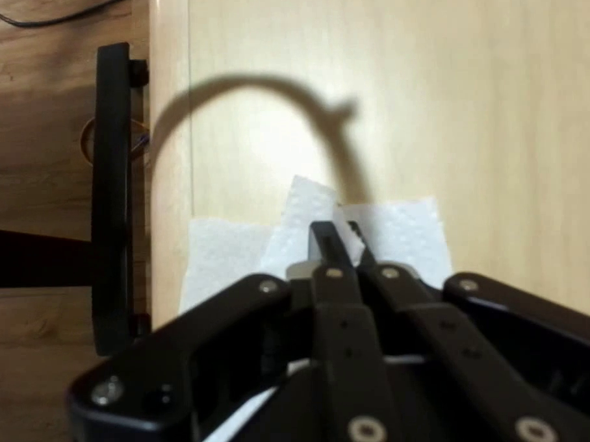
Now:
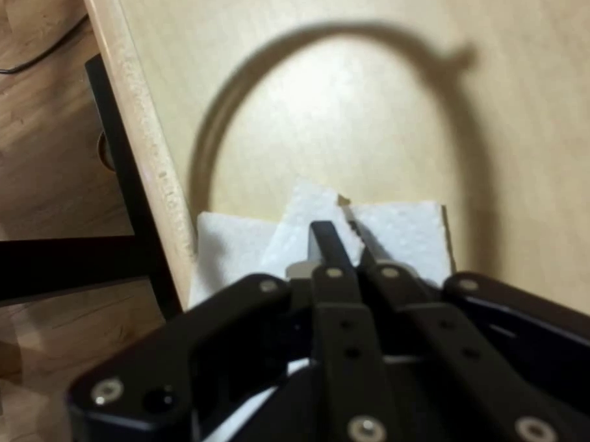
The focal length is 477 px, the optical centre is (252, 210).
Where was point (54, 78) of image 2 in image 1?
[60, 47]
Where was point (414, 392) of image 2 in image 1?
on the gripper
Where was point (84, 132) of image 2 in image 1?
[74, 112]
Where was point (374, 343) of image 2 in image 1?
on the gripper
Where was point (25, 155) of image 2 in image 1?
[4, 113]
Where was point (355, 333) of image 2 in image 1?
on the gripper
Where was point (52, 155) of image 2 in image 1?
[33, 124]
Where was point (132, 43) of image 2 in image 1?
[195, 184]
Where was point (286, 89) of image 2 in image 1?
hidden
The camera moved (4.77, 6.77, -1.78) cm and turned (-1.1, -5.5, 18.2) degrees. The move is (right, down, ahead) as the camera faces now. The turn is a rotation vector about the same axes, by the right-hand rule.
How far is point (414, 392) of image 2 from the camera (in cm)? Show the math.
Same point in image 1: it moves with the camera, so can't triangulate
Depth by eye ~ 8.8 cm
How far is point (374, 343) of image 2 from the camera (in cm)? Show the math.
Same point in image 1: it moves with the camera, so can't triangulate
Depth by eye ~ 9.2 cm
